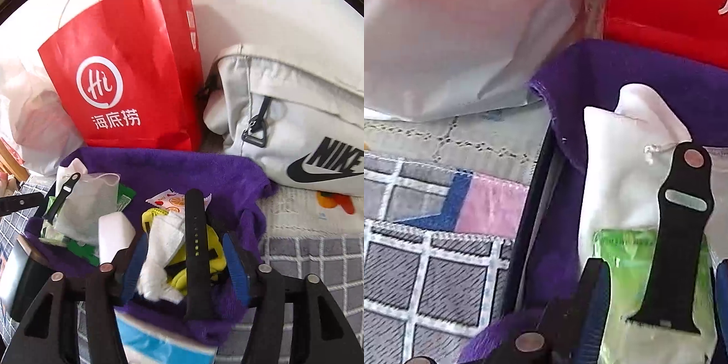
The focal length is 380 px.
In camera coordinates, pixel (467, 164) has a depth of 23.7 centimeters.
From the camera, pixel (430, 152) is more distant than pixel (582, 332) by 15.6 centimeters.
In camera coordinates, pixel (580, 72) has a depth of 21.9 centimeters.
In camera coordinates, the short black strap near (678, 239) has a depth of 16.1 centimeters.
The distance from the camera to pixel (523, 314) is 16.9 centimeters.
The distance between the lens and pixel (571, 26) is 23.9 centimeters.
